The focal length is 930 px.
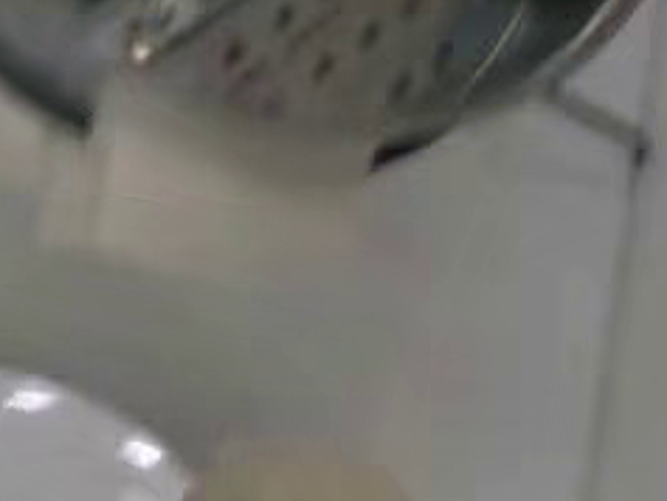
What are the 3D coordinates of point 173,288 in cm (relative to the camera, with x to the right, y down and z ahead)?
(-8.1, 2.0, 46.3)

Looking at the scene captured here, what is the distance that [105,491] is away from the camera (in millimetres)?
416

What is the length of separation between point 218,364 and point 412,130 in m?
0.208

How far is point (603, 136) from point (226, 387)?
290mm

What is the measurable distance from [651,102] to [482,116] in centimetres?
34.8

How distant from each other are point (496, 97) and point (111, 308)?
224 mm

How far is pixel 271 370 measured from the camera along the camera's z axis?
480 mm

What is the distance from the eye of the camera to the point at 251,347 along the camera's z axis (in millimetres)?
477

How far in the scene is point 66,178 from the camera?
1.025 feet

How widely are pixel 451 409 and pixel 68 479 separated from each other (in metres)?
0.220

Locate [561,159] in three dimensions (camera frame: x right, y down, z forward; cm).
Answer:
(13.5, -5.3, 58.1)

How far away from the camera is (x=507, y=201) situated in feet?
1.836

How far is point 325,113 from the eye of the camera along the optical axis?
35.0 cm

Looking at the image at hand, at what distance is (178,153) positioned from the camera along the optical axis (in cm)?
26.6

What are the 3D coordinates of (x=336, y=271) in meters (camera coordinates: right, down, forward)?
(0.000, 0.012, 0.505)

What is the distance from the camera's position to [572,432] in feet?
1.833

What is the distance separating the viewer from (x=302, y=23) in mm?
350

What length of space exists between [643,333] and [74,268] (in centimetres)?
33.6
